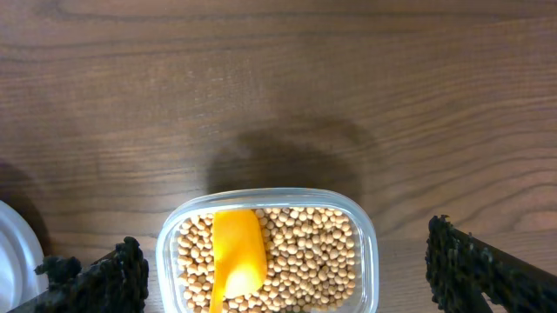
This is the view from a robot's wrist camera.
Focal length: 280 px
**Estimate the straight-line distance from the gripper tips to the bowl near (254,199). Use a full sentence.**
Measured from the fingertips, the bowl near (254,199) is 4.2 in away.

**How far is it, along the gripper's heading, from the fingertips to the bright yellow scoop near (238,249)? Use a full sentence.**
Along where the gripper points, the separation between its tips and the bright yellow scoop near (238,249) is 3.1 in.

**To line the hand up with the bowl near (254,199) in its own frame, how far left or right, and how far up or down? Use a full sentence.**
To center the bowl near (254,199) on the tool axis, the gripper moves 0.6 in to the left and 1.6 in down.

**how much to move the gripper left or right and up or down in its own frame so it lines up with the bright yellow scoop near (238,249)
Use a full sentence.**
To center the bright yellow scoop near (238,249) on the tool axis, the gripper moves 1.0 in to the left and 2.7 in down.

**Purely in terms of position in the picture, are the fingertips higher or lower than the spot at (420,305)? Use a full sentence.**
The fingertips are higher in the picture.

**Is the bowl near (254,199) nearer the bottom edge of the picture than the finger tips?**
No.

